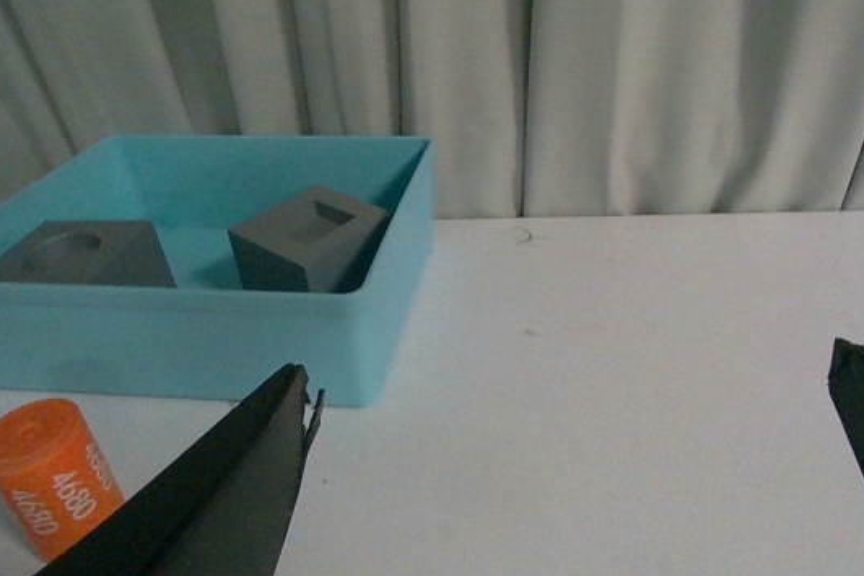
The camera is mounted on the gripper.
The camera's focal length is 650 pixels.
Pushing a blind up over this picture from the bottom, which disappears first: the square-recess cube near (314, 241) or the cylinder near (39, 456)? the cylinder
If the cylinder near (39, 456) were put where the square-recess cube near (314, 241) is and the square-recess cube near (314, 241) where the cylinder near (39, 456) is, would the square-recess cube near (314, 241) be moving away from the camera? no
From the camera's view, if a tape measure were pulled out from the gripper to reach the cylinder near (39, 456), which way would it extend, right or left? left
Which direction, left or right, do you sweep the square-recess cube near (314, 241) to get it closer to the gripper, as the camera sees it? right
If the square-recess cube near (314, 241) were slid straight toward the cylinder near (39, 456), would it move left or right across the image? left
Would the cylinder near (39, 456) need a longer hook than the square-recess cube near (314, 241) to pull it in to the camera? no
